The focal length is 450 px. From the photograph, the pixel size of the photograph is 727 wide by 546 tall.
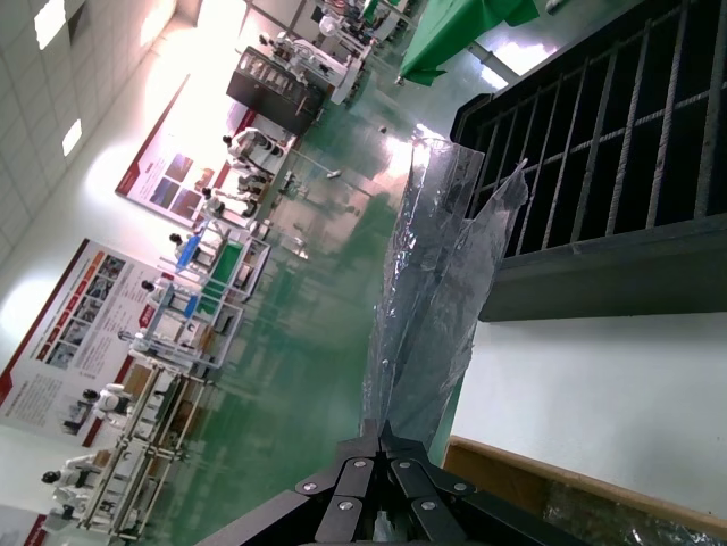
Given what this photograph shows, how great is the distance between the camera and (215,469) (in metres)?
4.46

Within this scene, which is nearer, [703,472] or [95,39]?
[703,472]

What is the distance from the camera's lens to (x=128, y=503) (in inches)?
218.72

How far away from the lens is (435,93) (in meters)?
3.66

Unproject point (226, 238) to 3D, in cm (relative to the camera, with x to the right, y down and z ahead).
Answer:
(-194.6, -47.3, 648.0)

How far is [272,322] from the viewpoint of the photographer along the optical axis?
504.6 centimetres

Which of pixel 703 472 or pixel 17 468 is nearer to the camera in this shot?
pixel 703 472

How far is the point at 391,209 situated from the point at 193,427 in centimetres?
425.0

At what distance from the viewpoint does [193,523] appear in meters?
4.25

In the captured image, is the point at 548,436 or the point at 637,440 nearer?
the point at 637,440

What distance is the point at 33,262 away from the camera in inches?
256.34

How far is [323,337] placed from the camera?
356.5cm

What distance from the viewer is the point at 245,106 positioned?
7646mm

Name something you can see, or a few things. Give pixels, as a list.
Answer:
- packaging [439, 307]

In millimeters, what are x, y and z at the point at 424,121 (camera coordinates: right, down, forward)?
(515, -1208, 3598)

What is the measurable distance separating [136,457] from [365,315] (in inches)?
176.39

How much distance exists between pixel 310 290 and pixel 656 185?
4.03 meters

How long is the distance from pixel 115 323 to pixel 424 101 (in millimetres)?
5635
